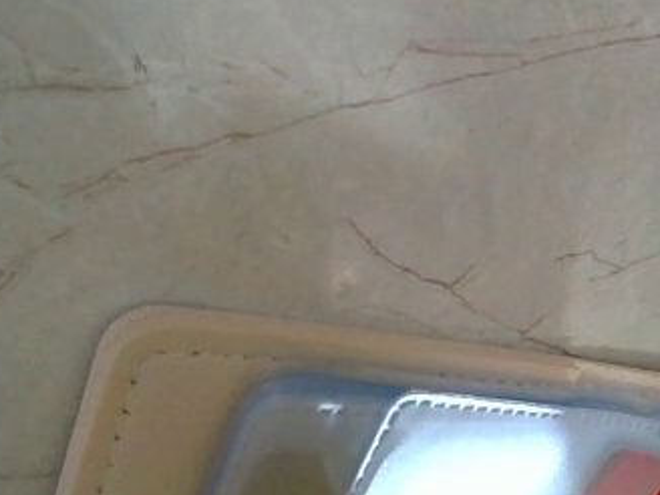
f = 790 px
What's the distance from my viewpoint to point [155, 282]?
0.070 meters.

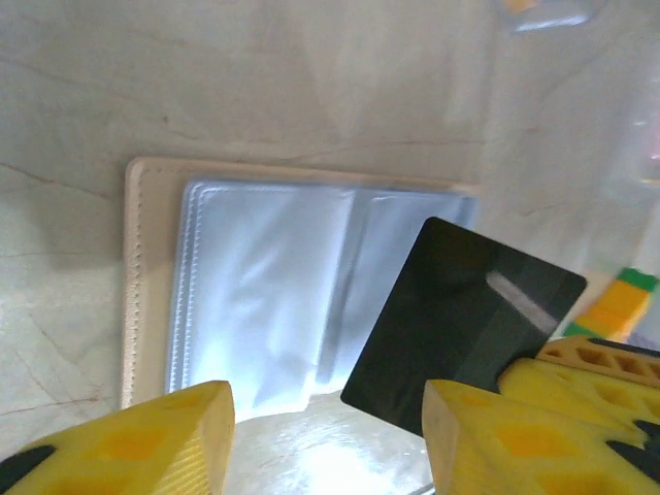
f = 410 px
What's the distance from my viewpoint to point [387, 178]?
0.167 meters.

